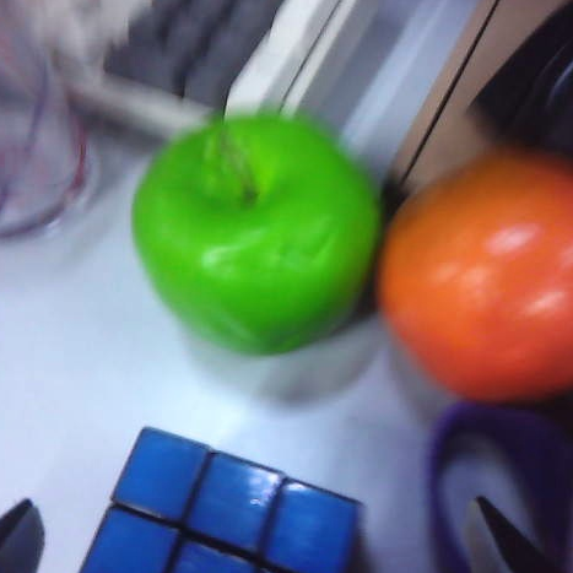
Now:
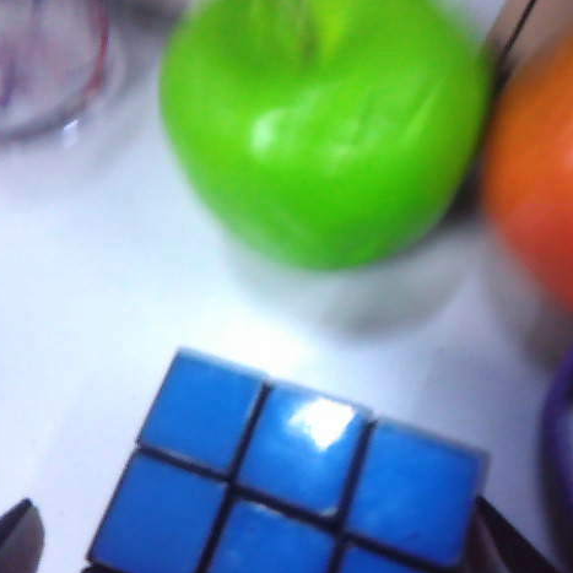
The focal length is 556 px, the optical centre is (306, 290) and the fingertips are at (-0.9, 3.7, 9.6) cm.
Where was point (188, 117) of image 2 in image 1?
[153, 238]
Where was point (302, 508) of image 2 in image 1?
[232, 546]
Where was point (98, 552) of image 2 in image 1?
out of view
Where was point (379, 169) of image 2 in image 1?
[295, 289]
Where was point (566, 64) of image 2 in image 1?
[428, 214]
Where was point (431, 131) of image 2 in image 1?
[333, 260]
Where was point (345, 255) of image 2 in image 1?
[274, 344]
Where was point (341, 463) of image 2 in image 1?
[261, 513]
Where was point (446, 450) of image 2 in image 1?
[334, 502]
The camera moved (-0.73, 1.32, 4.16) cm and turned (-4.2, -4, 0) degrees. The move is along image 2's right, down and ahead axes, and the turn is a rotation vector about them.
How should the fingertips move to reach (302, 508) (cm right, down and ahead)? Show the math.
Match in image 1: (232, 546)
Lens distortion: small
Without the rotation = (232, 546) rotated by (4.2, 4, 0) degrees = (273, 497)
Parallax in x = 273 − 302 = -29 px
Pixels from centre = 273 − 306 = -33 px
Depth = (focal length × move right − pixels from centre × move ahead) / parallax = (556 × (-0.73) − (-33) × 4.16) / (-29) = (-405.88 − (-137.28)) / (-29) = -268.6 / (-29) = 9.3 cm
Right of the camera = (x − centre x) × depth / focal length = (302 − 306) × 9.3 / 556 = -0.1 cm
Down from the camera = (y − centre y) × depth / focal length = (508 − 290) × 9.3 / 556 = 3.6 cm
Offset = (right, down, depth) − fingertips = (-0.1, 3.6, 9.3) − (-0.9, 3.7, 9.6) = (0.8, -0.1, -0.3) cm
Would the fingertips close on that exact spot? yes
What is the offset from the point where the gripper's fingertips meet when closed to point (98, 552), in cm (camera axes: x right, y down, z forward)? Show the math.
Match in image 1: out of view, so can't triangulate
Estimated depth ≈ 9.1 cm
Right of the camera = (x − centre x) × depth / focal length = (98 − 306) × 9.1 / 556 = -3.4 cm
Down from the camera = (y − centre y) × depth / focal length = (552 − 290) × 9.1 / 556 = 4.3 cm
Offset = (right, down, depth) − fingertips = (-3.4, 4.3, 9.1) − (-0.9, 3.7, 9.6) = (-2.5, 0.6, -0.5) cm
Would the fingertips close on that exact spot? maybe
